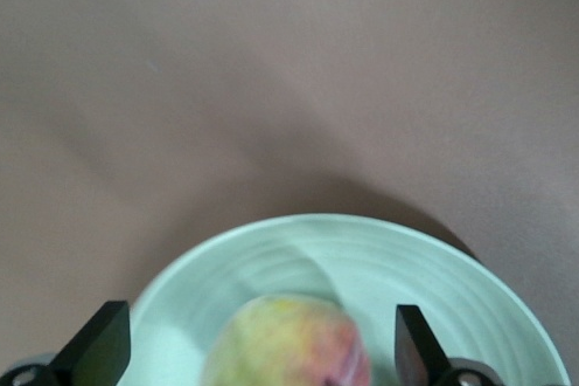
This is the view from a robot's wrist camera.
1. how far till the fingertips are even with the peach
[meters] Return JSON.
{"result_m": 0.032}
2. on the wrist cam picture how far up or down is the peach from where the fingers aim
[meters] Return JSON. Use signs: + is down.
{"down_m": 0.040}
3. Where's the pale green plate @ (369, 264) relative to the claw, left or right? Return JSON.
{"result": "right"}
4. How far ahead of your fingertips is the pale green plate, counting only the way the gripper faces (meters)? Return JSON.
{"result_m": 0.062}
5. Lateral offset, tool tip to the peach (meters)? Return JSON. Positive means right.
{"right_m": 0.007}
